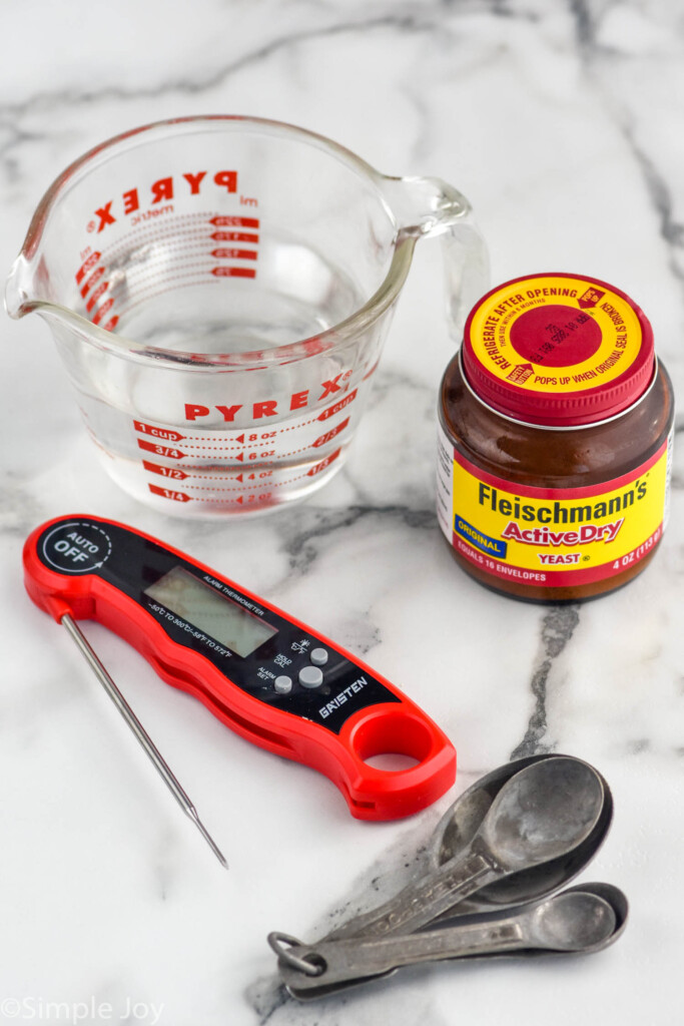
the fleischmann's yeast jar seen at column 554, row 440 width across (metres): 0.07
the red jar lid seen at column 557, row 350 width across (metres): 0.05
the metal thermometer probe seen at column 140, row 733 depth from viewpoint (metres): 0.60
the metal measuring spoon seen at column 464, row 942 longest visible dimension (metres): 0.09
